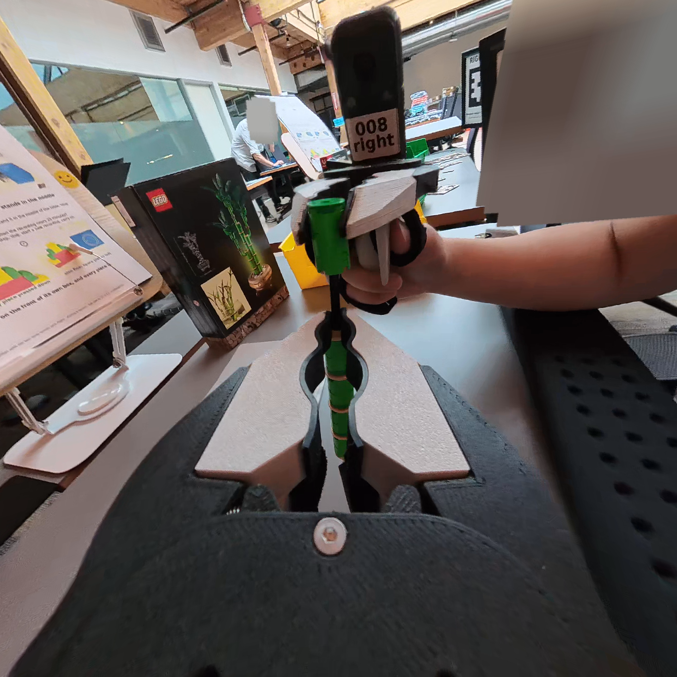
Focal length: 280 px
pixel (435, 141) observed depth = 171.5 cm
pixel (146, 474) observed depth = 6.4 cm
pixel (42, 480) observed depth = 35.1 cm
